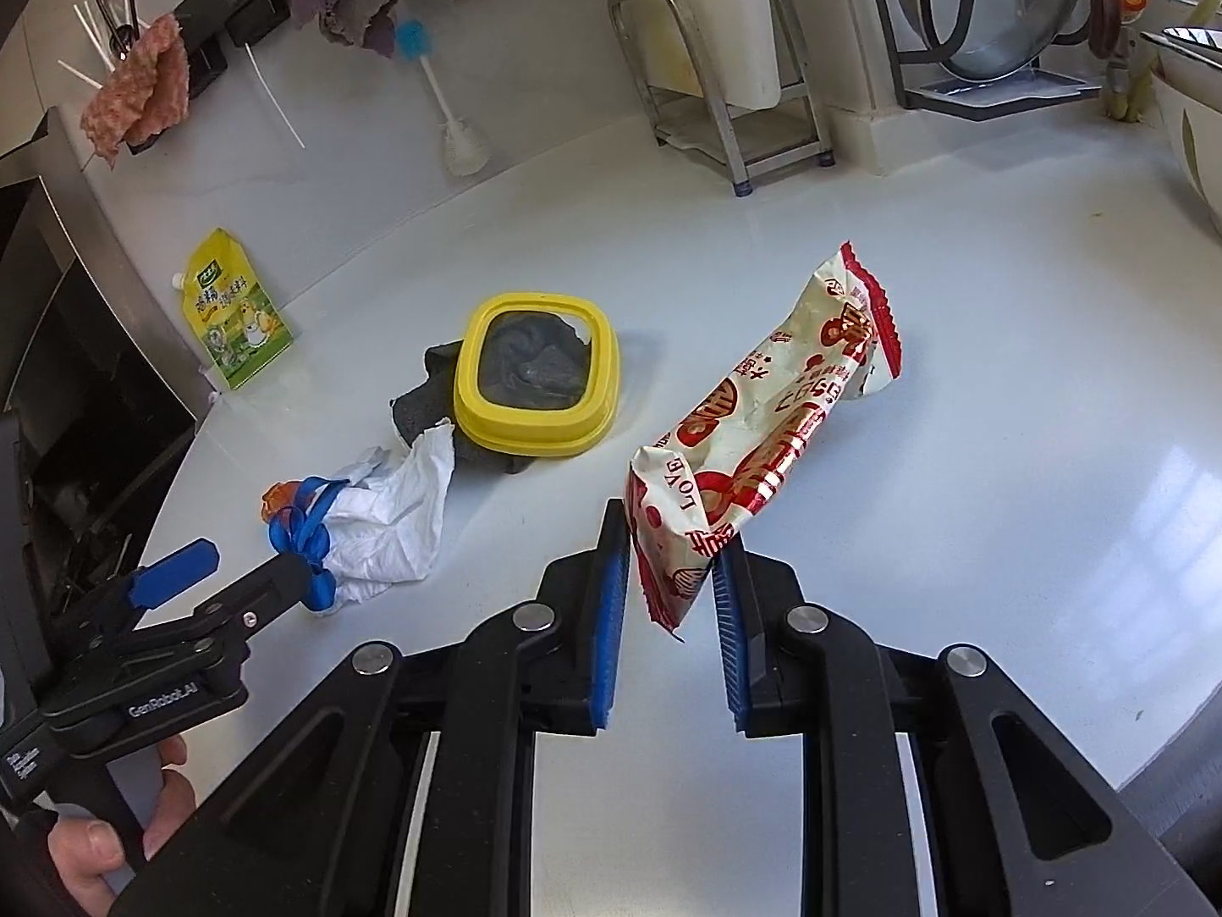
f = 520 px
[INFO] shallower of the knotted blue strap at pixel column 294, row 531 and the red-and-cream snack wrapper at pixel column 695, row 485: red-and-cream snack wrapper
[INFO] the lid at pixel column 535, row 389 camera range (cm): 20.4
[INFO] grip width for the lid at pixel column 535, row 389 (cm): 6.6
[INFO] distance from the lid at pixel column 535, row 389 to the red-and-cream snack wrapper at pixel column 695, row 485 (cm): 11.1
